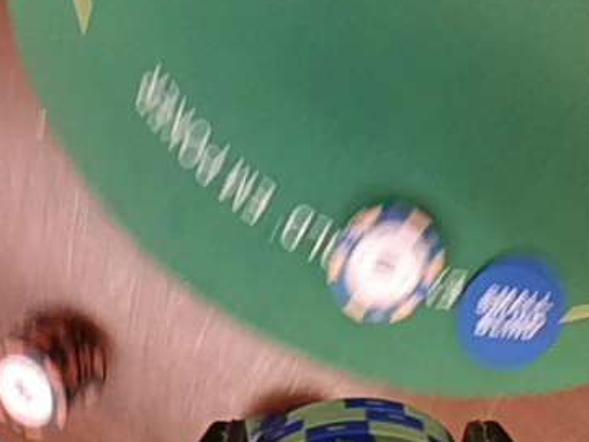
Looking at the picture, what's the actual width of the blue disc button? Around 5.0 centimetres.
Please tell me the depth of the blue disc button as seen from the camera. Around 22.1 centimetres.
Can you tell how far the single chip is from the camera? Around 20.5 centimetres.
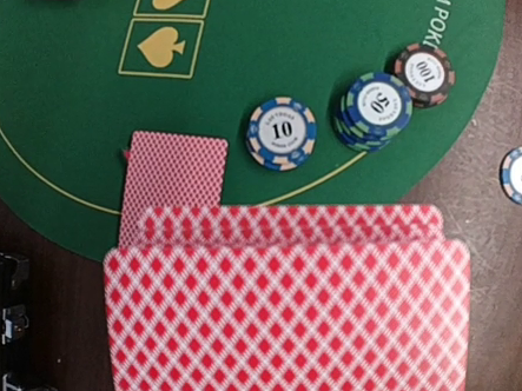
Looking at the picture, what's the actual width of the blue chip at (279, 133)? Around 4.1 centimetres.
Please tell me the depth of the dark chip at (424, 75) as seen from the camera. Around 23.3 centimetres.
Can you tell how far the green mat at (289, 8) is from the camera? Around 24.8 centimetres.
